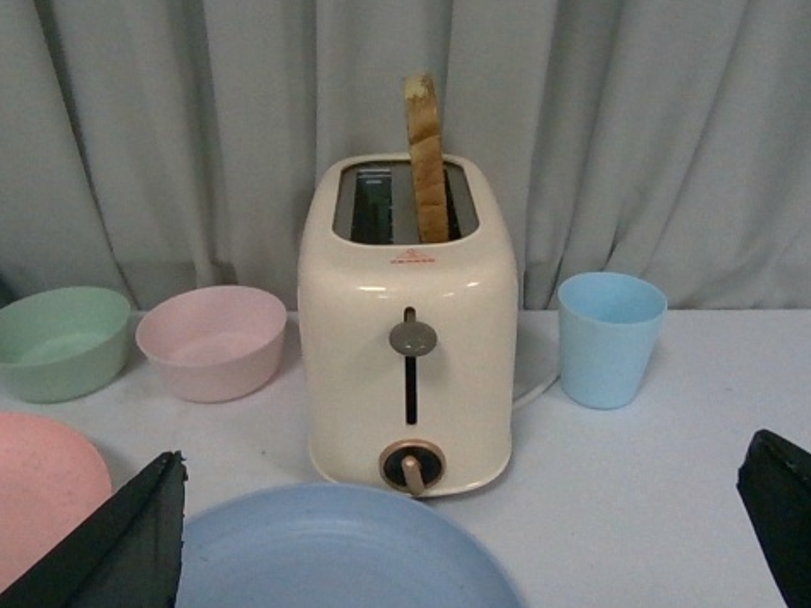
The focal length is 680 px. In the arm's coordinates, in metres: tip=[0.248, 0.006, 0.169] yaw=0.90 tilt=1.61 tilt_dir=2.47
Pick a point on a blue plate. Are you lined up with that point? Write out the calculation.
Blue plate: pixel (324, 593)
Spot straight below the gripper: below the image
Offset right in the image ≈ -0.046 m
Offset up in the image ≈ 0.178 m
Image right, in the arm's axes = (cos(yaw), sin(yaw)) = (cos(0.90), sin(0.90)) = (0.622, 0.783)
Image up, in the arm's axes = (-sin(yaw), cos(yaw)) = (-0.783, 0.622)
Move = offset right · image right + offset up · image up = -0.046 · (0.622, 0.783) + 0.178 · (-0.783, 0.622) = (-0.168, 0.075) m
New position = tip + move = (0.248, 0.006) + (-0.168, 0.075) = (0.080, 0.081) m
Length of the move = √((-0.168)² + 0.075²) = 0.184 m
Lined up (within 0.02 m)? 0.184 ≥ 0.02, so no
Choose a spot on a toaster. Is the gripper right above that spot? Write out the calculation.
Toaster: pixel (408, 321)
Spot straight below the gripper: below the image
Offset right in the image ≈ 0.003 m
Offset up in the image ≈ 0.227 m
Image right, in the arm's axes = (cos(yaw), sin(yaw)) = (cos(0.90), sin(0.90)) = (0.622, 0.783)
Image up, in the arm's axes = (-sin(yaw), cos(yaw)) = (-0.783, 0.622)
Move = offset right · image right + offset up · image up = 0.003 · (0.622, 0.783) + 0.227 · (-0.783, 0.622) = (-0.176, 0.144) m
New position = tip + move = (0.248, 0.006) + (-0.176, 0.144) = (0.072, 0.150) m
Length of the move = √((-0.176)² + 0.144²) = 0.227 m
Lined up (within 0.02 m)? 0.227 ≥ 0.02, so no
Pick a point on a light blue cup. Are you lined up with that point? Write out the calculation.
Light blue cup: pixel (597, 370)
Spot straight below the gripper: below the image
Offset right in the image ≈ 0.140 m
Offset up in the image ≈ 0.330 m
Image right, in the arm's axes = (cos(yaw), sin(yaw)) = (cos(0.90), sin(0.90)) = (0.622, 0.783)
Image up, in the arm's axes = (-sin(yaw), cos(yaw)) = (-0.783, 0.622)
Move = offset right · image right + offset up · image up = 0.140 · (0.622, 0.783) + 0.330 · (-0.783, 0.622) = (-0.171, 0.315) m
New position = tip + move = (0.248, 0.006) + (-0.171, 0.315) = (0.077, 0.321) m
Length of the move = √((-0.171)² + 0.315²) = 0.358 m
Lined up (within 0.02 m)? 0.358 ≥ 0.02, so no
